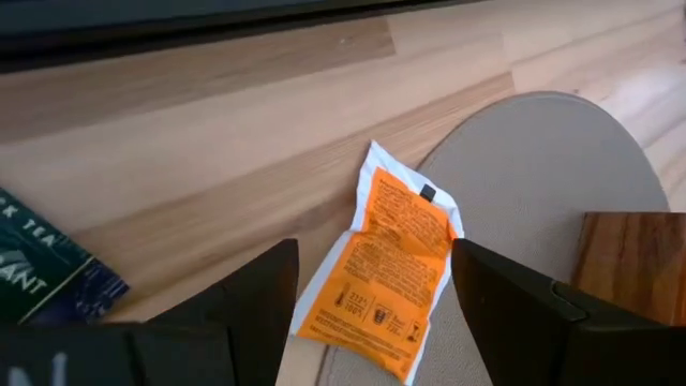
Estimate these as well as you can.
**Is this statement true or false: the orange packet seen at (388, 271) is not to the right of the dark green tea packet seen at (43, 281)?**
false

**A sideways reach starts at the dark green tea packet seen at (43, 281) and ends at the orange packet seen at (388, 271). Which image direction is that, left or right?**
right

